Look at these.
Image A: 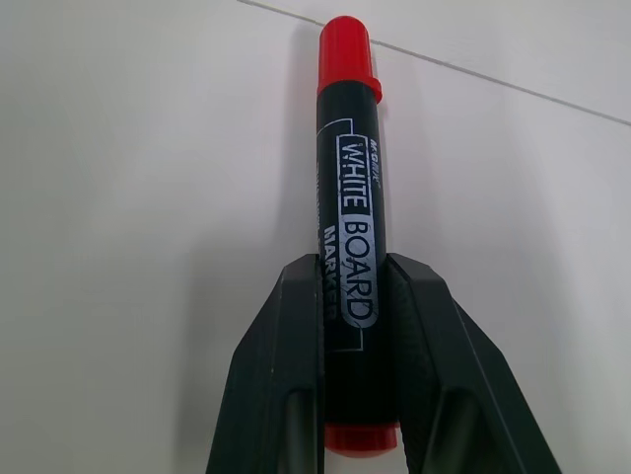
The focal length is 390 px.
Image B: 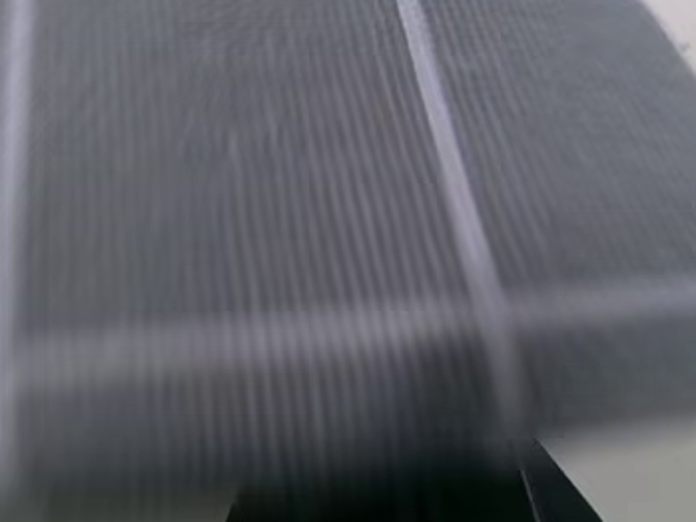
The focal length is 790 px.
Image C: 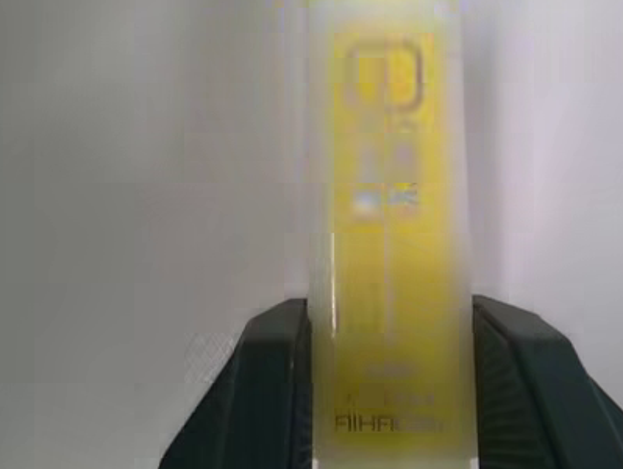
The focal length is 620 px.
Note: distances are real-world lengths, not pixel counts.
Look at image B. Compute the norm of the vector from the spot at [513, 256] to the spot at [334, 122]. ~0.018 m.
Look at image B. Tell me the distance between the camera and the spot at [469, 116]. ~0.069 m.
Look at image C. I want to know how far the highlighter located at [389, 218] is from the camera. ~0.084 m.
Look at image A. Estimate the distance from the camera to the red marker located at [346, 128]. ~0.098 m.
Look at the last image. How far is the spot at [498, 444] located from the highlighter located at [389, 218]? ~0.032 m.
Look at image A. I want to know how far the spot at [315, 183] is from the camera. ~0.113 m.
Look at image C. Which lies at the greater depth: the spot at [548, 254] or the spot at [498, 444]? The spot at [548, 254].
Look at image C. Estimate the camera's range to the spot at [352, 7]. ~0.086 m.
